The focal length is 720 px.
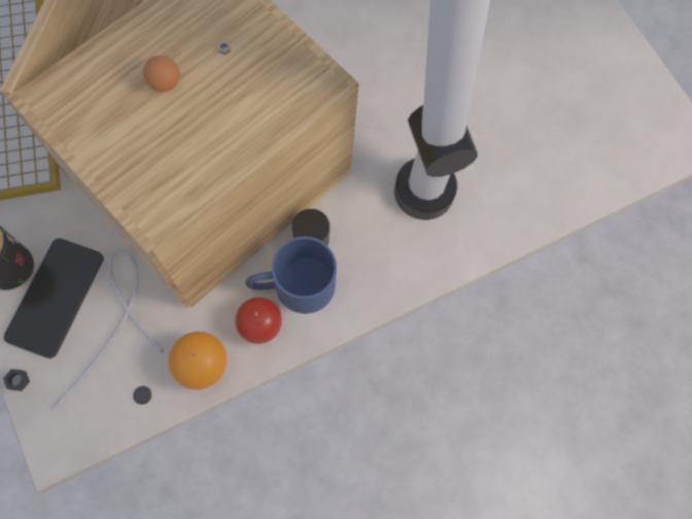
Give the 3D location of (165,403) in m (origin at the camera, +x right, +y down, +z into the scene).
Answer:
(-0.232, 0.184, 0.921)

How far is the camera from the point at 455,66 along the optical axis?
2.200 ft

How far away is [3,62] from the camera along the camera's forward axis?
1051 millimetres

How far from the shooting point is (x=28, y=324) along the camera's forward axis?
938 millimetres

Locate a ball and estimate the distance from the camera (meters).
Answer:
(161, 73), 0.773 meters

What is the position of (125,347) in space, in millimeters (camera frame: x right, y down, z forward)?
(-290, 115, 942)

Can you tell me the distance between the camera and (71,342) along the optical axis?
37.06 inches

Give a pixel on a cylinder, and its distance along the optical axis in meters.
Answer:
(311,225), 0.949 meters

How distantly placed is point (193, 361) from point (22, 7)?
0.625 m

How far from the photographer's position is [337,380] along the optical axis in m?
1.729

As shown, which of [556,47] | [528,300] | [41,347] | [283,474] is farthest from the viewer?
[528,300]

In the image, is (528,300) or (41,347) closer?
(41,347)

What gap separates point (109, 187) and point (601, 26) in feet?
2.627

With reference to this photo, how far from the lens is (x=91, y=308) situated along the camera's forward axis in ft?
3.139

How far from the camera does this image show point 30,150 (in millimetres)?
1008

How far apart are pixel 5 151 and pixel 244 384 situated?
474 mm

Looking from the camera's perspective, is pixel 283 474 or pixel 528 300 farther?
pixel 528 300

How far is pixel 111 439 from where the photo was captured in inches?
35.60

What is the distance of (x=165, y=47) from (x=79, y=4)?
0.161 metres

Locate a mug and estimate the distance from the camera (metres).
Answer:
[301, 275], 0.977 metres
